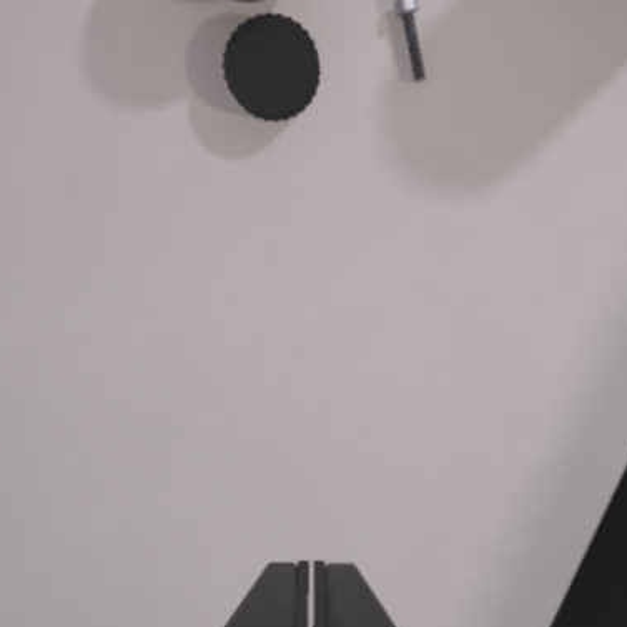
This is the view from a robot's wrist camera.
remaining stroke from the gripper tips to the bolt at <411, 35> ... 0.241 m.
Aim at the bolt at <411, 35> image vertical direction ... Up.
gripper proximity winner the surface at <140, 14> vs the surface at <228, 232> ... The surface at <228, 232>.
gripper advance to level with the cap at <271, 67> ... 0.231 m.
claw alignment to the cap at <271, 67> ... Left 0.018 m, then up 0.145 m.
the surface at <368, 0> offset from the jaw tips along pointing direction ... 0.249 m.
